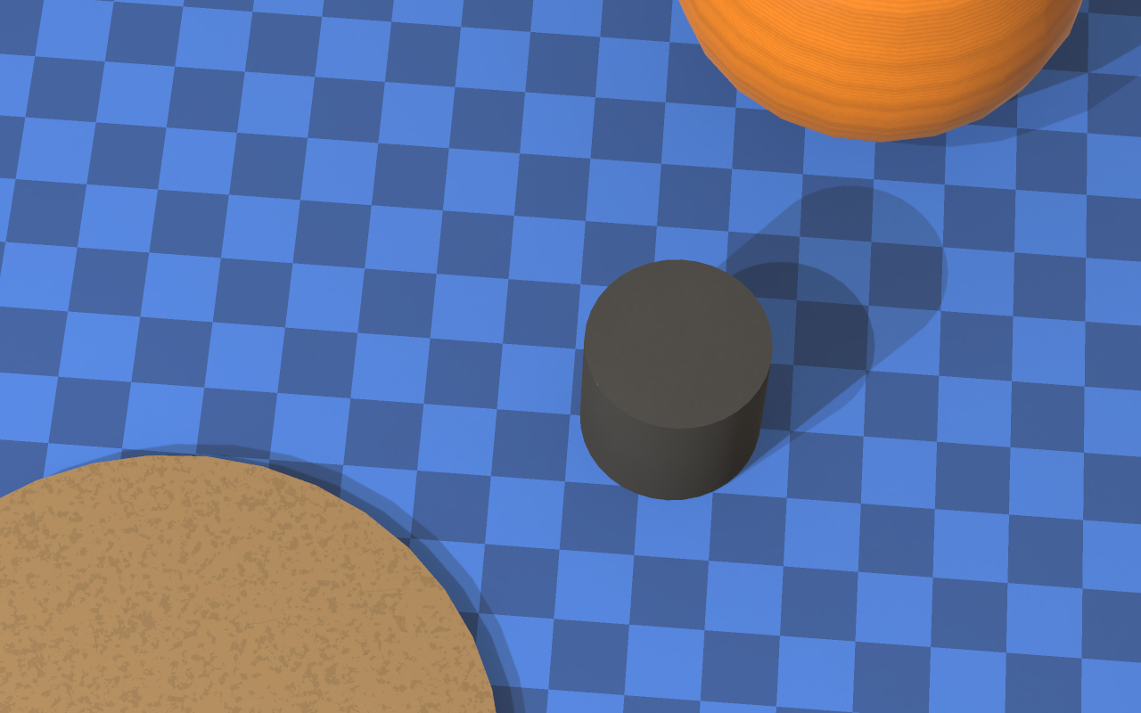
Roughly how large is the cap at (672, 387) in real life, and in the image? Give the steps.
Physical span ~ 3.7 cm
Endpoints: (659, 498), (688, 260)
Span in pixels = sqrt((688 - 659)**2 + (498 - 260)**2) = 240 px
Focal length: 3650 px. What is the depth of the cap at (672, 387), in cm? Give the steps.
Distance = focal length * physical span / span in pixels = 3650 * 3.7 / 240 = 56.3 cm
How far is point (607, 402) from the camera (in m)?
0.531
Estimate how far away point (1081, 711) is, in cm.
53.8
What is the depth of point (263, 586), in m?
0.539
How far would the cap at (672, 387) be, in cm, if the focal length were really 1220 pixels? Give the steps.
Distance = focal length * physical span / span in pixels = 1220 * 3.7 / 240 = 18.8 cm
